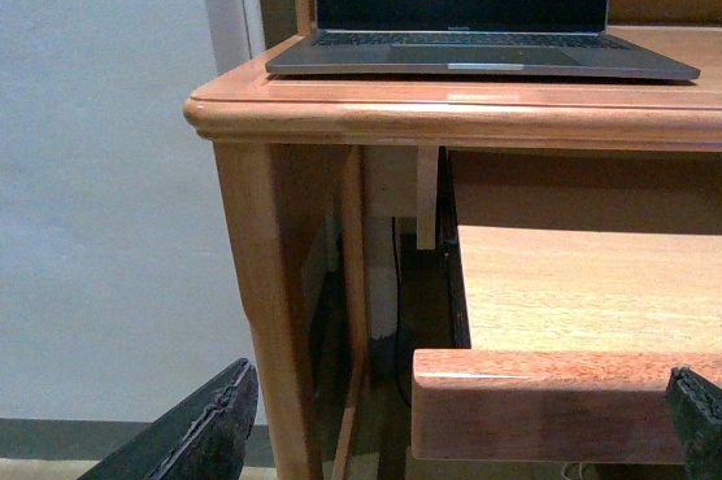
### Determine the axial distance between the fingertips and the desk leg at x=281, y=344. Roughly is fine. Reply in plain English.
In the gripper's forward direction, the gap from the tips to the desk leg at x=281, y=344 measures 25 centimeters.

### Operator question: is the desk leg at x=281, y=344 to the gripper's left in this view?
yes

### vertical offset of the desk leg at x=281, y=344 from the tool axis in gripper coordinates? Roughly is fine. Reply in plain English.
In the end effector's frame, the vertical correction needed to align with the desk leg at x=281, y=344 is 18 centimeters down.

